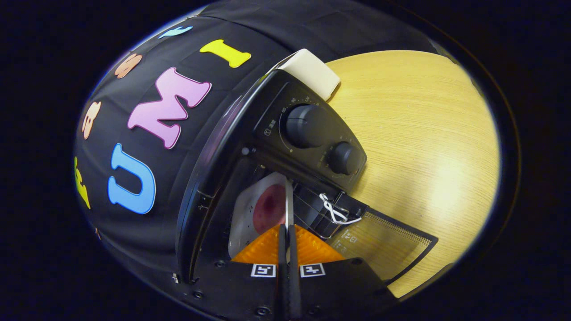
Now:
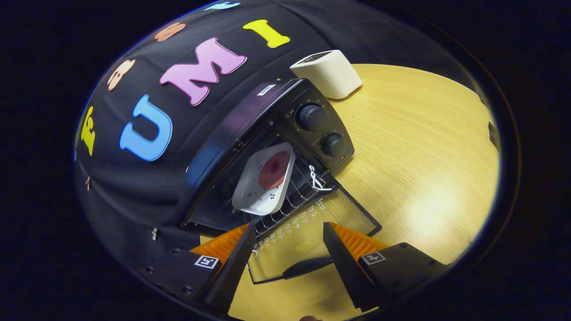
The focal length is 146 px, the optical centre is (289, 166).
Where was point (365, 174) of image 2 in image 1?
[388, 181]
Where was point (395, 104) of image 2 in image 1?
[385, 90]
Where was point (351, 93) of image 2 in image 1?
[333, 93]
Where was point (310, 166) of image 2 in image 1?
[321, 195]
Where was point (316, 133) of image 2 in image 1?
[319, 148]
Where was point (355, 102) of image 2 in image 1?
[342, 100]
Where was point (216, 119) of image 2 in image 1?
[197, 158]
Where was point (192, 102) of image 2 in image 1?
[167, 145]
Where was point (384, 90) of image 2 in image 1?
[365, 79]
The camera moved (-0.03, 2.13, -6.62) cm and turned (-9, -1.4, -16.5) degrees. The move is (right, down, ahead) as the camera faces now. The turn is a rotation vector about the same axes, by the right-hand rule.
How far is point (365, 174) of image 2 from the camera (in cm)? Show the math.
Same point in image 1: (388, 181)
Lens distortion: too large to triangulate
Depth: about 24.1 cm
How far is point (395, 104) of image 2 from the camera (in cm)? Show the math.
Same point in image 1: (385, 90)
Lens distortion: too large to triangulate
Depth: about 25.1 cm
